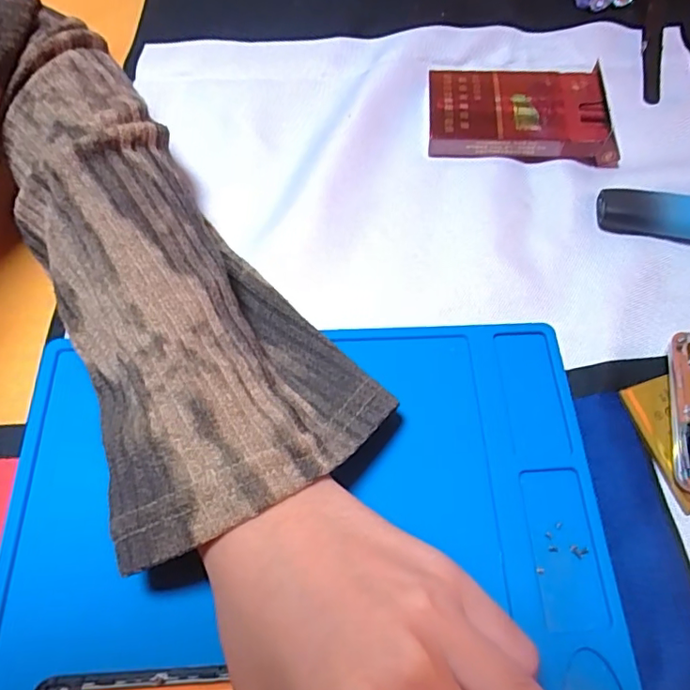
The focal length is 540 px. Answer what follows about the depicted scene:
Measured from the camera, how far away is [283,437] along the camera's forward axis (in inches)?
7.46

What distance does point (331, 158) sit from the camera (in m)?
0.291

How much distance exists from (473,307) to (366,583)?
14.3cm

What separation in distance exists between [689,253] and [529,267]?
0.084 metres

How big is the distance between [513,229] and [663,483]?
0.452ft

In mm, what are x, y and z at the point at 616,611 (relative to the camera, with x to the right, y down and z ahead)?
(102, 100, 195)

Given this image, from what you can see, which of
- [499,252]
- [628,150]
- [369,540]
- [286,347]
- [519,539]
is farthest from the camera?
[628,150]

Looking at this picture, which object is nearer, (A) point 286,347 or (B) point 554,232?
(A) point 286,347

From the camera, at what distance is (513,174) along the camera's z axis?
29.2 cm

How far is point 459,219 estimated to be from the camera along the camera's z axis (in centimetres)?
27.8

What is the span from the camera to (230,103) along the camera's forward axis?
31.7 centimetres

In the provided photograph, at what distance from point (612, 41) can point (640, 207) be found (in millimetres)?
144

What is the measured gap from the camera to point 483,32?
0.342 metres

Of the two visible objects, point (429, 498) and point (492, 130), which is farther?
point (492, 130)

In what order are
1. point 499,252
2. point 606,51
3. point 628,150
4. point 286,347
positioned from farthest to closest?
point 606,51 > point 628,150 > point 499,252 > point 286,347

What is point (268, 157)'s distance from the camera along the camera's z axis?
0.295 metres

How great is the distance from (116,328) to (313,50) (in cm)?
23.4

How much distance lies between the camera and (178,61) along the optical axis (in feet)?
1.110

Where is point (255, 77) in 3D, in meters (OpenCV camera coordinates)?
(-0.053, -0.161, 0.330)

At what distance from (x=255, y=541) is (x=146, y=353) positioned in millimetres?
76

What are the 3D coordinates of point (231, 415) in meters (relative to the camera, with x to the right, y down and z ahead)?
(-0.039, 0.024, 0.188)

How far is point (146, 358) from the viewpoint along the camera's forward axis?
0.195 meters
